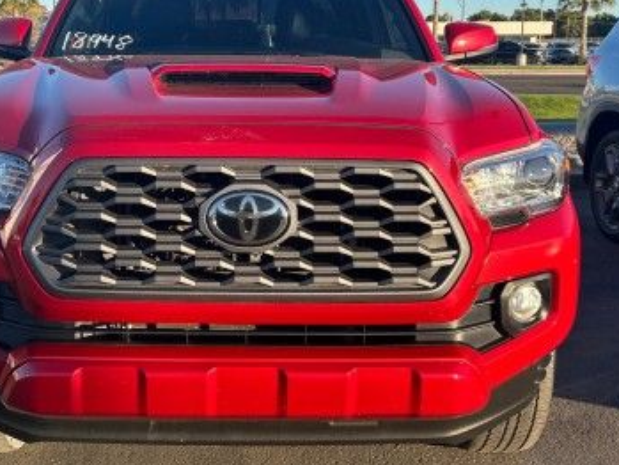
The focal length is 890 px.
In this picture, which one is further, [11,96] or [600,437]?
[600,437]

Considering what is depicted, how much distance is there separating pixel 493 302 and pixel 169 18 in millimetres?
2137

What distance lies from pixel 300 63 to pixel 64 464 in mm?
1637

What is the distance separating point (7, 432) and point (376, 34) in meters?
2.33

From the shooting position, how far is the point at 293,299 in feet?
7.81

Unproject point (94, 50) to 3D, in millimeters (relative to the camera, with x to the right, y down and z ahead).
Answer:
(-909, -770, 3695)

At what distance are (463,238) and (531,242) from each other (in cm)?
25

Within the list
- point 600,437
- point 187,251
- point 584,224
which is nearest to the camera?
point 187,251

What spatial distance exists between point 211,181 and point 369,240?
0.45 meters

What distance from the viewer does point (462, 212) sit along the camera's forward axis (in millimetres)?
2441

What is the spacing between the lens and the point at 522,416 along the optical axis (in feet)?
10.0

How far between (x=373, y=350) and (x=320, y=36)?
1.88 m

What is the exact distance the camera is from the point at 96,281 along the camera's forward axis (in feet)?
7.66

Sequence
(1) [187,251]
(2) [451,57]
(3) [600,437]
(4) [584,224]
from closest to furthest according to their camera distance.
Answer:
(1) [187,251] < (3) [600,437] < (2) [451,57] < (4) [584,224]

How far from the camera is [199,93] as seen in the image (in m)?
2.65

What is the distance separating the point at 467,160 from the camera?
2505mm

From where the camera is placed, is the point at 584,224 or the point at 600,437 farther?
the point at 584,224

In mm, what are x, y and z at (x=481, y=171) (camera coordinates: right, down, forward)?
(478, -172, 2526)

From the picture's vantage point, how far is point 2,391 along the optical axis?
2401mm

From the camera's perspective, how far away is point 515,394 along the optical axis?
266cm

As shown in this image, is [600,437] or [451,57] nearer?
[600,437]

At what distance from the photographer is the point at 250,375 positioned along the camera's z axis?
7.74 feet

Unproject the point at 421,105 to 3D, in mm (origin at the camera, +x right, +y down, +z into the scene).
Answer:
(328, -375, 2644)
